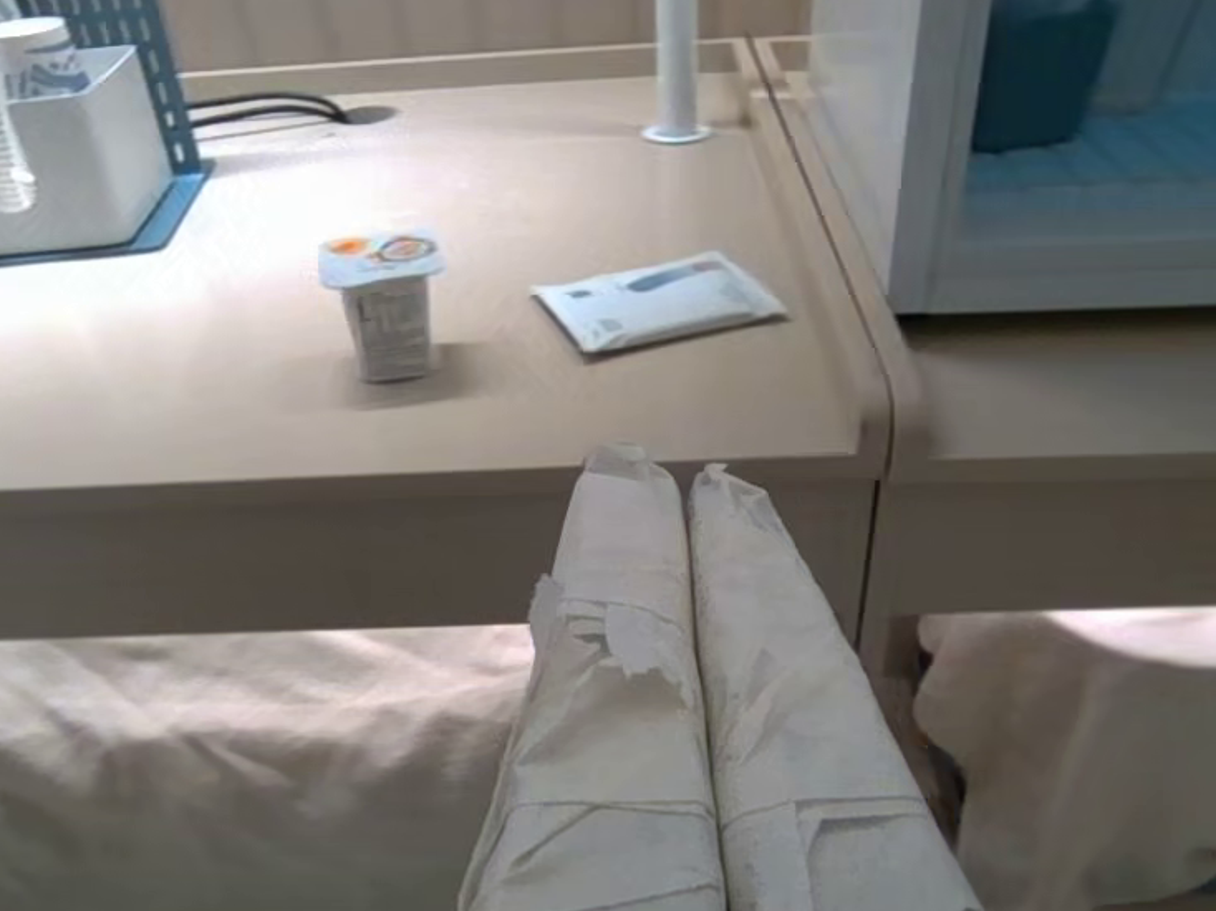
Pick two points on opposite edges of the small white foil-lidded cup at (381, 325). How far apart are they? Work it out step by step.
True size: about 7.8 cm
Endpoints: (381, 234), (381, 381)
Apparent size = 381 - 234 = 147 px
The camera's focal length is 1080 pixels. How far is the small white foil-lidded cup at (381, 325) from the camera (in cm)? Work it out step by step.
Depth = focal length * true size / apparent size = 1080 * 7.8 / 147 = 57.3 cm
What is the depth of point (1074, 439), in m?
0.51
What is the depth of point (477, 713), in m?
0.81
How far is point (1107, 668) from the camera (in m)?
0.75
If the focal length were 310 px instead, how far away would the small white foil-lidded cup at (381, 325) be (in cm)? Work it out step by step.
Depth = focal length * true size / apparent size = 310 * 7.8 / 147 = 16.4 cm
